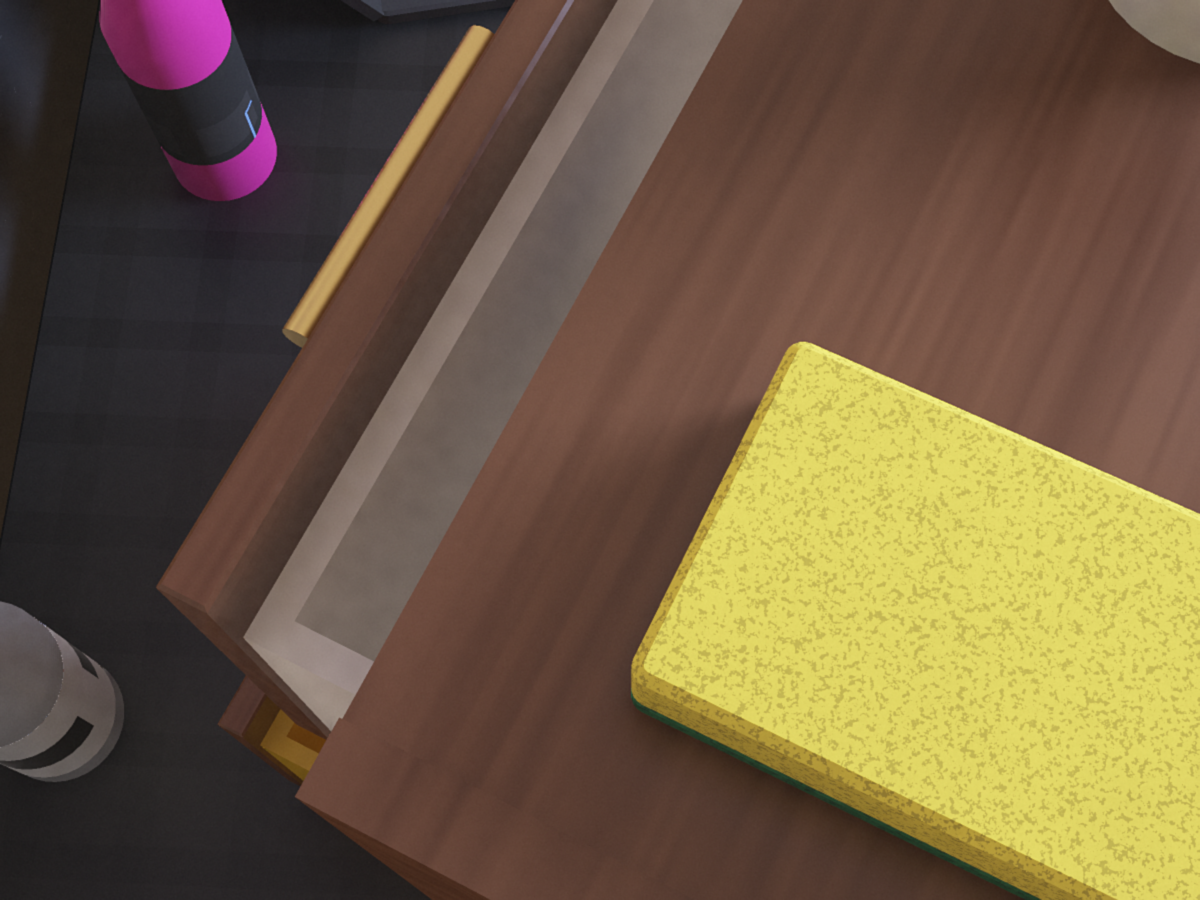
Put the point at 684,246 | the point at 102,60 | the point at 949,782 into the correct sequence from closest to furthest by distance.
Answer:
the point at 949,782 < the point at 684,246 < the point at 102,60

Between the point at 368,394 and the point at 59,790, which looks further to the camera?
the point at 59,790

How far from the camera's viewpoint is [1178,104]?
1.105ft

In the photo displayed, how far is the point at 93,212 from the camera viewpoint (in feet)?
3.03

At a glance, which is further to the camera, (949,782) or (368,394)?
(368,394)

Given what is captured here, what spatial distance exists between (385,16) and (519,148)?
612 mm

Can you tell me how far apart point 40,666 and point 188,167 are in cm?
30.7

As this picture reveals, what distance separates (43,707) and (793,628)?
53.4 cm

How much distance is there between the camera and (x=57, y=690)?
2.394 feet

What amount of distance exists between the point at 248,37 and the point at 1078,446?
0.76 metres

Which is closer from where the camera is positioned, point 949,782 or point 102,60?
point 949,782

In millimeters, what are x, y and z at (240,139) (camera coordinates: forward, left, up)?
(880, 194, 168)

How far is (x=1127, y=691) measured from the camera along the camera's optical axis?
0.27 meters

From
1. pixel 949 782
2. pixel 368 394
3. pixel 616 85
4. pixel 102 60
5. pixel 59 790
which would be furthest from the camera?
pixel 102 60

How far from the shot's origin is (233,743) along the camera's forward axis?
819 mm

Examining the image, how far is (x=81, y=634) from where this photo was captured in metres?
0.84

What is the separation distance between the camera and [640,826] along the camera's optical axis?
11.35 inches

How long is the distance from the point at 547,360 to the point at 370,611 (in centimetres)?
11.3

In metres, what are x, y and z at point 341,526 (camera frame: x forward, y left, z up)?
(0.357, 0.057, -0.017)

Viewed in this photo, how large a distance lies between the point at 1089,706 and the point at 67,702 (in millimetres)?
580

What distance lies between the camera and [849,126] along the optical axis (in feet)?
1.10

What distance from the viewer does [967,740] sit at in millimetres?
267

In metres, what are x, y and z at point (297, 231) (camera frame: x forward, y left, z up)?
(0.918, 0.170, 0.123)
